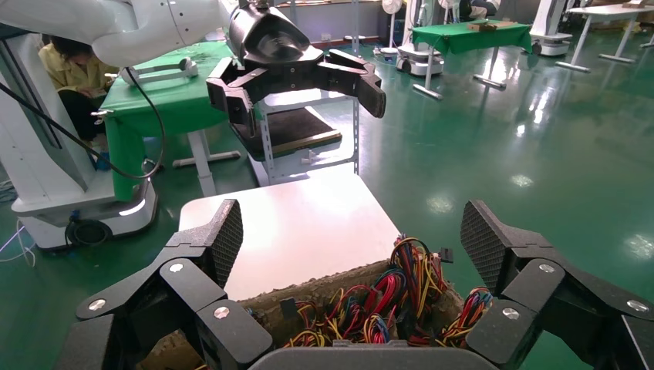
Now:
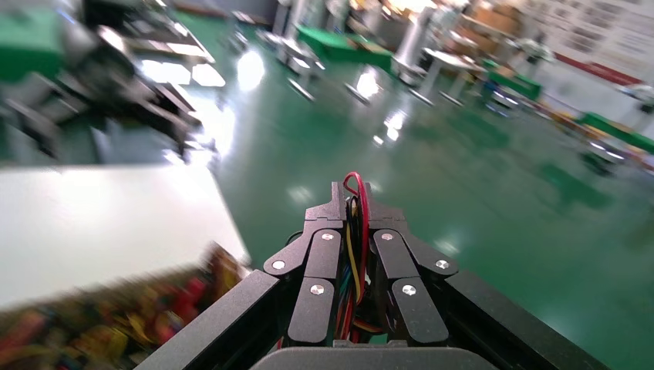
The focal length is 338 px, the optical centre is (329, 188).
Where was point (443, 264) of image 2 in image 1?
on the gripper
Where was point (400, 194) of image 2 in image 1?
[571, 181]
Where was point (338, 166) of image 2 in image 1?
[480, 162]
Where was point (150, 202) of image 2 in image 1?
[311, 213]
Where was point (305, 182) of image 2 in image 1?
[448, 184]
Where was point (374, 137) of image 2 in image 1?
[517, 123]
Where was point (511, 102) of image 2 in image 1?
out of view
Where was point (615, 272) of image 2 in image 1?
out of view
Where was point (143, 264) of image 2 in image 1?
[316, 273]
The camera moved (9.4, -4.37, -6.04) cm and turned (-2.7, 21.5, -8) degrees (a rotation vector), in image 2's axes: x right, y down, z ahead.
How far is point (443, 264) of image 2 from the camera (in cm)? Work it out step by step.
Same point in image 1: it moves with the camera, so can't triangulate
Depth ≈ 9.9 cm
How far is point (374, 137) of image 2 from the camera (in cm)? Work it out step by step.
Same point in image 1: (517, 123)
Lens distortion: small
Corrected for the turn = (517, 123) rotated by (2.7, -21.5, 8) degrees = (382, 131)
Parallax in x = 382 − 374 = 8 px, too small to triangulate
Depth ≈ 297.3 cm
